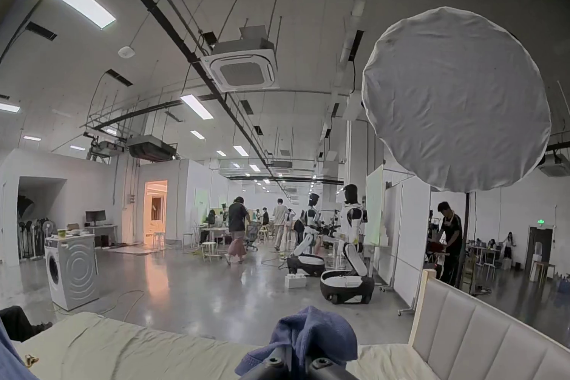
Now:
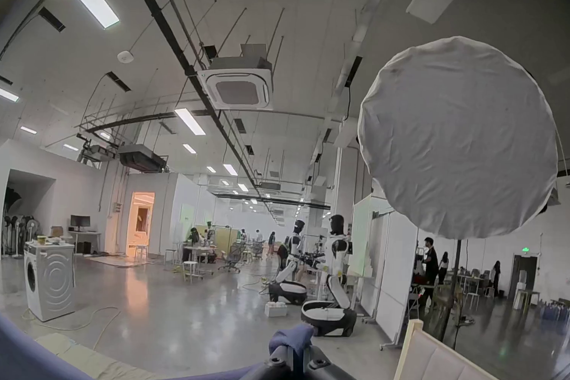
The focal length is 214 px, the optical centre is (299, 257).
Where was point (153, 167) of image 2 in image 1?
[164, 156]
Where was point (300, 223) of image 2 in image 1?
[314, 196]
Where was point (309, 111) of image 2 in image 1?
[315, 87]
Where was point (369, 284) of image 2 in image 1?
[386, 253]
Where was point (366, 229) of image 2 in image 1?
[380, 199]
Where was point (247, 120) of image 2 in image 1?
[253, 101]
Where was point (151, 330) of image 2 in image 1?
[175, 308]
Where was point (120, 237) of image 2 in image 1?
[136, 227]
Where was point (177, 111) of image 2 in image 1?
[183, 98]
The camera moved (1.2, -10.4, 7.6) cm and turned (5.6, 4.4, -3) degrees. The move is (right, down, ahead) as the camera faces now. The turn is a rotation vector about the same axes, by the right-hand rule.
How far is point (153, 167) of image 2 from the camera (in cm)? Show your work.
Match in image 1: (164, 156)
Lens distortion: too large to triangulate
Depth ≈ 551.6 cm
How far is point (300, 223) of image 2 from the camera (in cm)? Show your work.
Match in image 1: (314, 196)
Lens distortion: small
With the camera's turn undone = (314, 196) rotated by (-5.6, -4.4, 3) degrees = (300, 219)
Parallax in y = 219 - 223 = -4 px, too small to triangulate
Depth ≈ 397.1 cm
